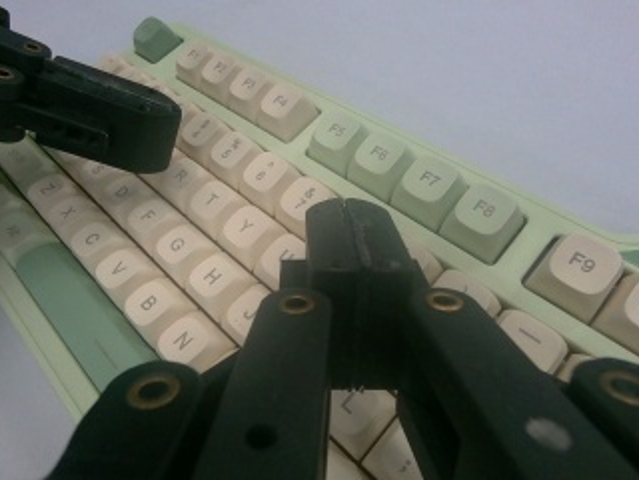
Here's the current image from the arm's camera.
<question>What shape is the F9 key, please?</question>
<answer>Roughly square with rounded corners</answer>
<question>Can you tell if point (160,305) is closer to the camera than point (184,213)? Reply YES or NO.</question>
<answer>YES</answer>
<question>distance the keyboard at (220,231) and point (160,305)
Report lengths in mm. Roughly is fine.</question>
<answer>30 mm</answer>
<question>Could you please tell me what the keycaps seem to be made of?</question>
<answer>The keycaps seem to be made of plastic.</answer>
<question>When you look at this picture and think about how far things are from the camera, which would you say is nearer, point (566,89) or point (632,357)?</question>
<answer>point (632,357)</answer>
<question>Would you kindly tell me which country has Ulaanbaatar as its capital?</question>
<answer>Ulaanbaatar is the capital of Mongolia.</answer>
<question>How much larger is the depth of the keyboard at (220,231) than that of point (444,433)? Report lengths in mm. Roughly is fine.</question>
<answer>78 mm</answer>
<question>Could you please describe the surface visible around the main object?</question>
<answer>A plain, pale bluish-grey surface</answer>
